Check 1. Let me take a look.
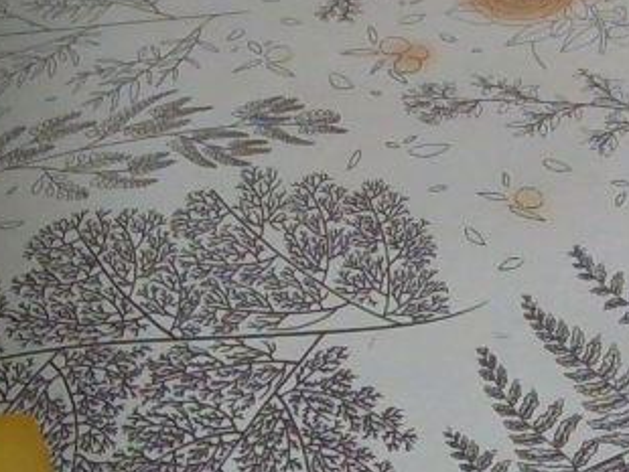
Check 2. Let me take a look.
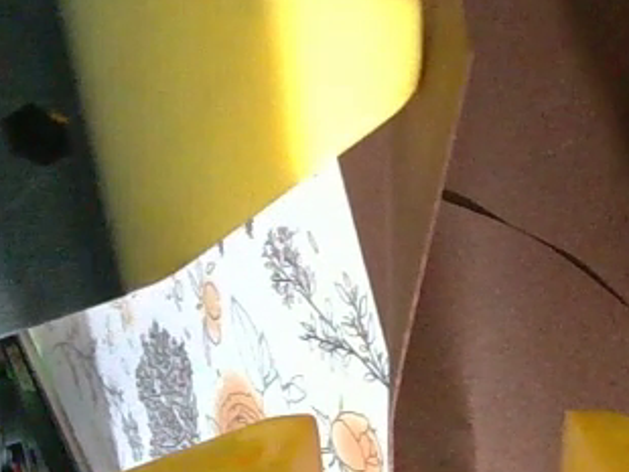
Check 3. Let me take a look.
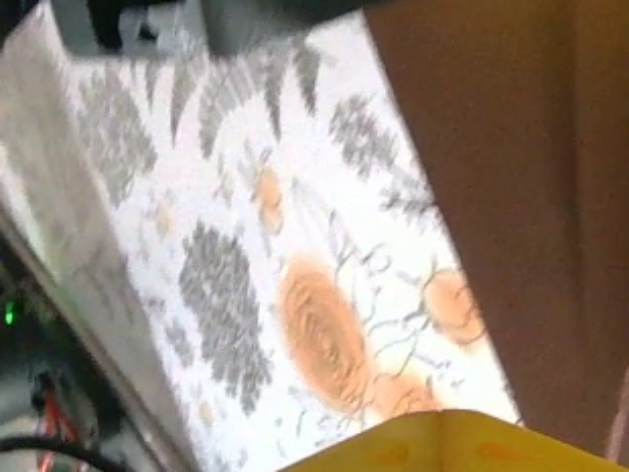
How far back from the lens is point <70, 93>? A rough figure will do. I'd estimate 341 mm.
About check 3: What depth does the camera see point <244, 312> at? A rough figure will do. Its depth is about 253 mm.
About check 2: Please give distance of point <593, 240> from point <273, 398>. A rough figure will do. ~117 mm
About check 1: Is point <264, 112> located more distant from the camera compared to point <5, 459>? Yes.
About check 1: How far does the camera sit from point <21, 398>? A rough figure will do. Estimated at 195 mm.
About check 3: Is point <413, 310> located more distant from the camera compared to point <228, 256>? No.
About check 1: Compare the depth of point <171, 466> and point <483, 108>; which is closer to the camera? Point <171, 466> is the nearer one.
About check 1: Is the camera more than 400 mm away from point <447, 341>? No.
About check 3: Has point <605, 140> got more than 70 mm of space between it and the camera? Yes.
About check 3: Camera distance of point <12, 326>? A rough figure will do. 450 mm from the camera.
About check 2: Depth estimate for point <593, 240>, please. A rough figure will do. That's 103 mm.
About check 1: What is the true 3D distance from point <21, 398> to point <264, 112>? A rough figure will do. I get 99 mm.
